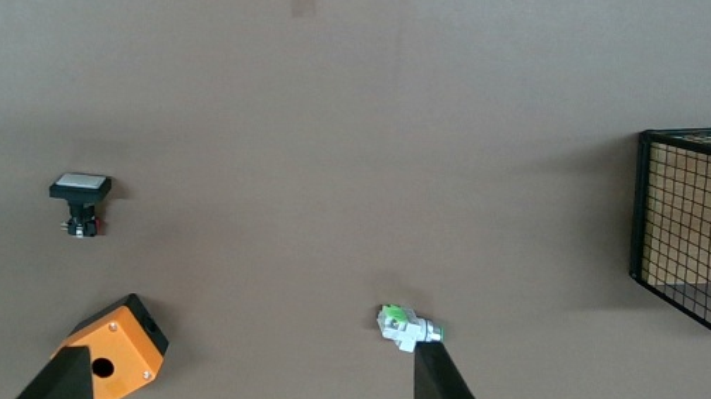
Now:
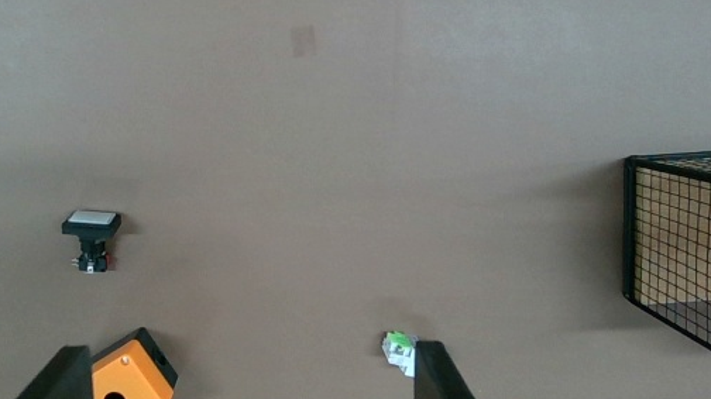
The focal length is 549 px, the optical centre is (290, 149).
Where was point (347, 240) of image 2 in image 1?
[344, 210]
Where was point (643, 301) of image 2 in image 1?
[651, 281]
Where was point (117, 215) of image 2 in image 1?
[107, 178]
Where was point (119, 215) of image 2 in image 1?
[109, 178]
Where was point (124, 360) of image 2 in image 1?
[112, 326]
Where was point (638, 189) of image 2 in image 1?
[652, 165]
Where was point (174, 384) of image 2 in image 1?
[164, 351]
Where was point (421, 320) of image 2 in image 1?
[418, 295]
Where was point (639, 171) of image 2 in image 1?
[654, 146]
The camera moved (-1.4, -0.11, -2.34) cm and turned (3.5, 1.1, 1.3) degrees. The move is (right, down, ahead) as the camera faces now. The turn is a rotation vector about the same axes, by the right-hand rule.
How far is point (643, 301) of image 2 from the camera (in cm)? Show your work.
Match in image 1: (651, 281)
Lens distortion: small
Without the rotation = (651, 281) rotated by (-3.5, -1.1, -1.3) degrees = (645, 307)
Shift in y = 307 - 301 = 6 px, too small to triangulate
Estimated depth ~ 56.8 cm
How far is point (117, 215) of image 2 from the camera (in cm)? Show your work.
Match in image 1: (107, 178)
Lens distortion: small
Without the rotation = (107, 178) rotated by (-3.5, -1.1, -1.3) degrees = (95, 216)
Shift in x = 95 - 117 = -22 px
Pixels from centre = 95 - 290 = -195 px
Depth = (focal length * move right - pixels from centre * move ahead) / shift = (549 * (-1.4) - (-195) * (-2.34)) / (-22) = (-768.6 - 456.3) / (-22) = -1224.9 / (-22) = 55.7 cm
